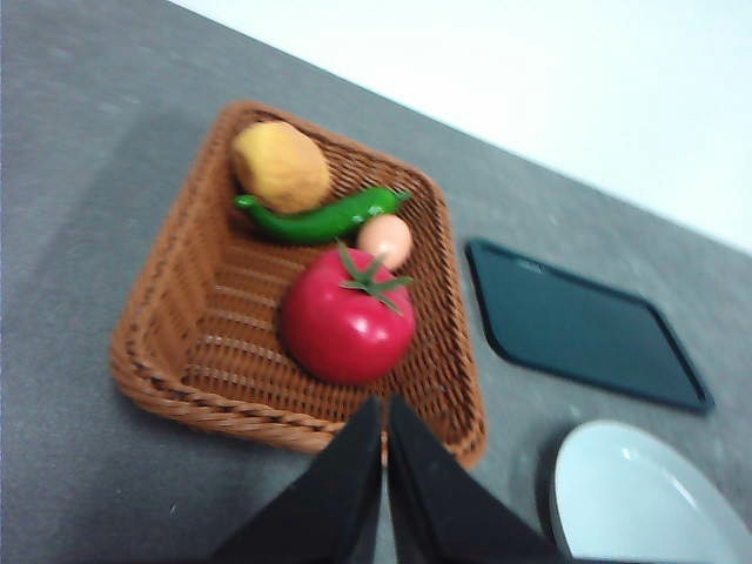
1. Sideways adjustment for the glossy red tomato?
25mm to the left.
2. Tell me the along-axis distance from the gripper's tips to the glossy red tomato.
About 160mm.
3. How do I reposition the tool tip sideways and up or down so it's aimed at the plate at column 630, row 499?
181mm to the right, 219mm down.
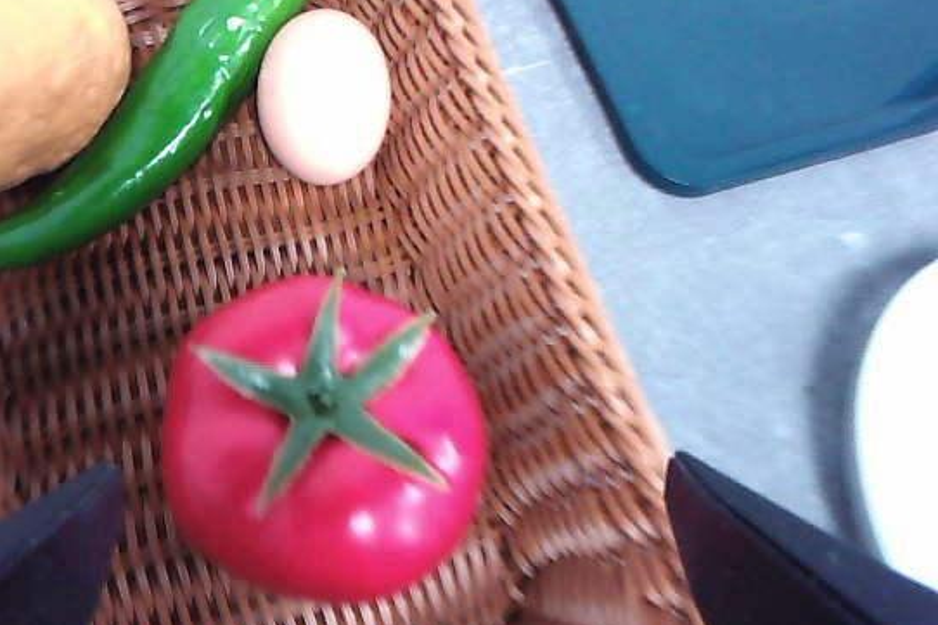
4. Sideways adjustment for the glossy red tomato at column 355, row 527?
10mm to the left.
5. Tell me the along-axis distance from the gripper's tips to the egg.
About 146mm.
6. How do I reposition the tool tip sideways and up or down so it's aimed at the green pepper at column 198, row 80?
65mm to the left, 46mm up.
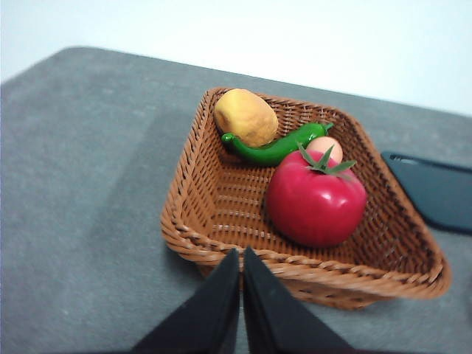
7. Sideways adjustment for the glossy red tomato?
54mm to the right.
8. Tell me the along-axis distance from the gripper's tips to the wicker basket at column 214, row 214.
About 169mm.
